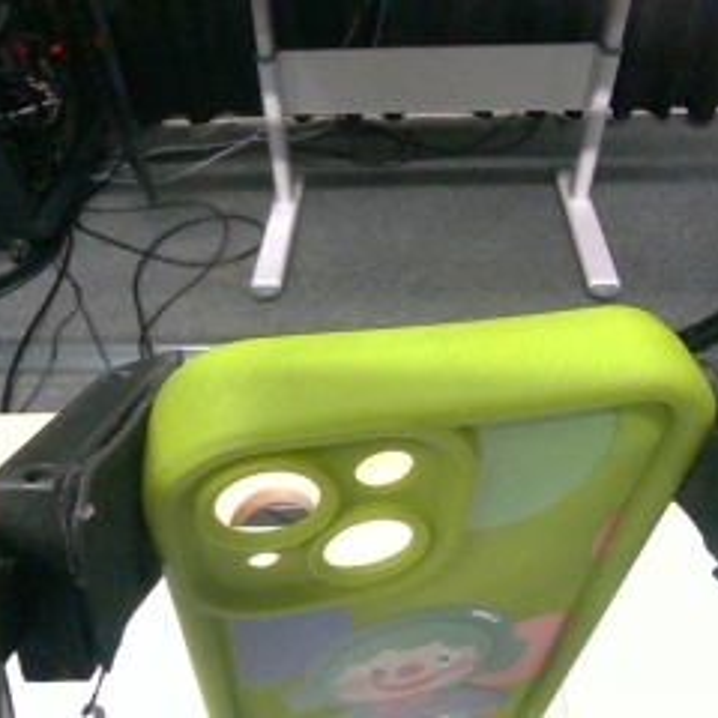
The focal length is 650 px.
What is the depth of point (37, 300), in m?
1.457
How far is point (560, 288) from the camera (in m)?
1.453
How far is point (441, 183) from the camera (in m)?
1.733
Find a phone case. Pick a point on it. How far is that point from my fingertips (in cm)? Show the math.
Where the fingertips would meet: at (414, 406), depth ≈ 11.2 cm
Phone case: at (411, 480), depth ≈ 8.2 cm
Ahead = object depth - fingertip depth = 8.2 - 11.2 = -3.0 cm
Right of the fingertips ≈ -0.3 cm
Down from the fingertips ≈ 0.7 cm
Straight-line distance = sqrt(ahead^2 + right^2 + down^2) = sqrt((-3.0)^2 + (-0.3)^2 + 0.7^2) = 3.1 cm
